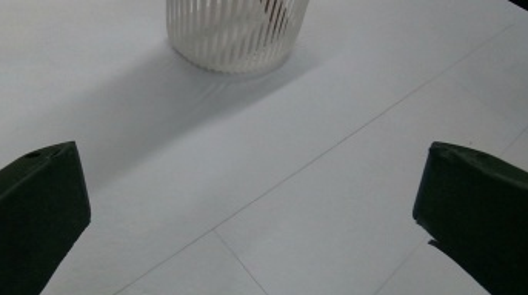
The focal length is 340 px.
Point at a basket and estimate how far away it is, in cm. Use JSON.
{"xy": [237, 34], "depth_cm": 25.5}
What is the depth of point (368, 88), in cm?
31.2
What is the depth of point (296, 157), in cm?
25.4
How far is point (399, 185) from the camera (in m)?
0.254
